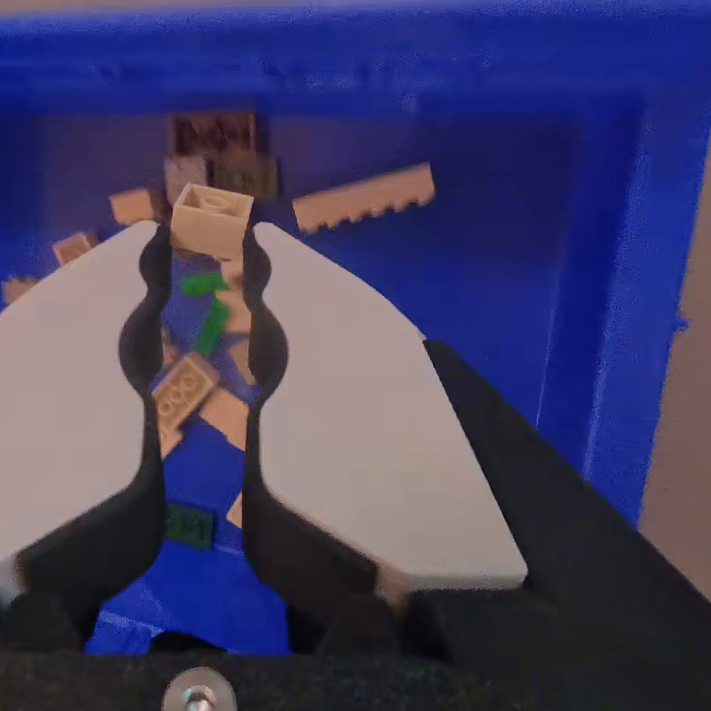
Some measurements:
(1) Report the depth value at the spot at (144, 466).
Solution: 0.072m
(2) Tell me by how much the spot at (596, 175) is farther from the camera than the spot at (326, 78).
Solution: 0.037m
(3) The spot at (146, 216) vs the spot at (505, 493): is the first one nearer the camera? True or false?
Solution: False
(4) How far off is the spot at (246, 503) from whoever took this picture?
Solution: 0.078m
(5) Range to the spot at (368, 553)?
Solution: 0.070m
